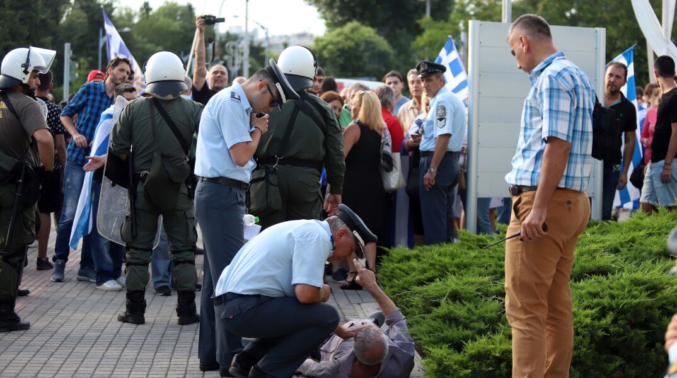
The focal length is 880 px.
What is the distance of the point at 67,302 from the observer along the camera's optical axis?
7.92m

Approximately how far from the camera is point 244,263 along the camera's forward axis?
5.05 metres

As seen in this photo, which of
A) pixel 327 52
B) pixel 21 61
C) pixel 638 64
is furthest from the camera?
pixel 327 52

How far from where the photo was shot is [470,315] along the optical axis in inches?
232

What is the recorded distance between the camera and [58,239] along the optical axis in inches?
361

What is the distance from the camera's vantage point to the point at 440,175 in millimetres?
9047

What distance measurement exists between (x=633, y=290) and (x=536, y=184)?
155cm

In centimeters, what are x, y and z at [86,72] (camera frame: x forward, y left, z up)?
(4509, 1286, 597)

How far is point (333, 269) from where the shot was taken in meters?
9.66

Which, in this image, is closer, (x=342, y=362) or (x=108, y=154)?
(x=342, y=362)

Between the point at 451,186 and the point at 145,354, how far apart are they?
4.11 meters

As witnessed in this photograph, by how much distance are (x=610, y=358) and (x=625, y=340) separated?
0.17 meters

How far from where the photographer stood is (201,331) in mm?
5734

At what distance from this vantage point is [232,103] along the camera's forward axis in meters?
5.42

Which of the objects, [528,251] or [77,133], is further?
[77,133]

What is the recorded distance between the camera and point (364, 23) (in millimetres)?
67812

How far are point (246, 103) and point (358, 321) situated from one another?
1584 millimetres

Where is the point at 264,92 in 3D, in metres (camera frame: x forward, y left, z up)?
(5.49, 0.46, 0.60)

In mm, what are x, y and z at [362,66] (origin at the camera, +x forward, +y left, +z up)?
(60344, -1615, 8376)

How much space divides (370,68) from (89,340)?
54.9 m

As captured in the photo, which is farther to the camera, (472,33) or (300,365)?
(472,33)

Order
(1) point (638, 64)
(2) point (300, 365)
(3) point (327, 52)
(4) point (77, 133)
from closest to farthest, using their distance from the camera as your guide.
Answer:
(2) point (300, 365) < (4) point (77, 133) < (1) point (638, 64) < (3) point (327, 52)

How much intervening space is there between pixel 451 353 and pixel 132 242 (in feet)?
9.33
